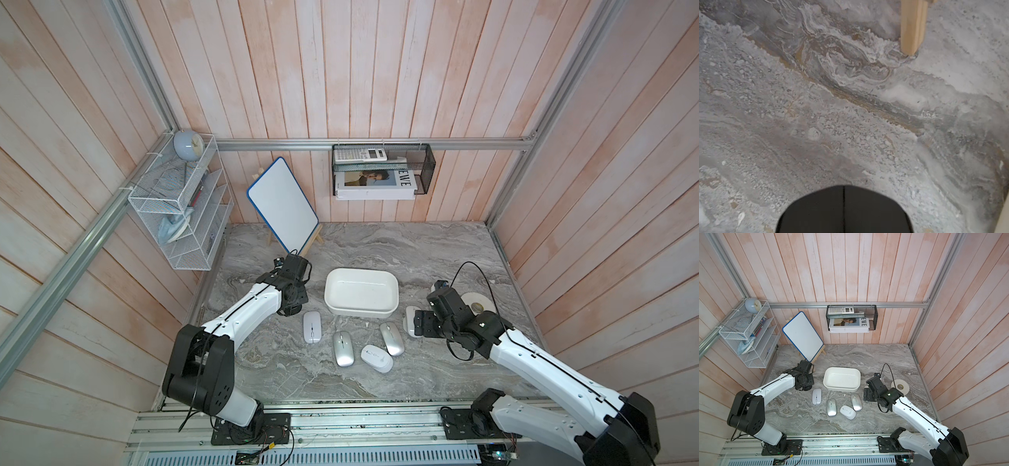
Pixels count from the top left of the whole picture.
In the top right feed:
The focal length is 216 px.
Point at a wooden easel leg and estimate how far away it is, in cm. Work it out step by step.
Position in the image: (912, 24)
Edge pixels: (900, 23), (926, 23)
Size in pixels = 926 - 900 = 26 px
Physical size ≈ 1.9 cm
Distance from the camera = focal length * physical size / size in pixels = 216 * 1.9 / 26 = 15.8 cm
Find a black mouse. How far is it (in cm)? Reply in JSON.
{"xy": [842, 217], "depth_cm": 7.9}
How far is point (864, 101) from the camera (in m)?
0.18
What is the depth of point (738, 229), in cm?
17.4
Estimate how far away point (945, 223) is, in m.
0.18
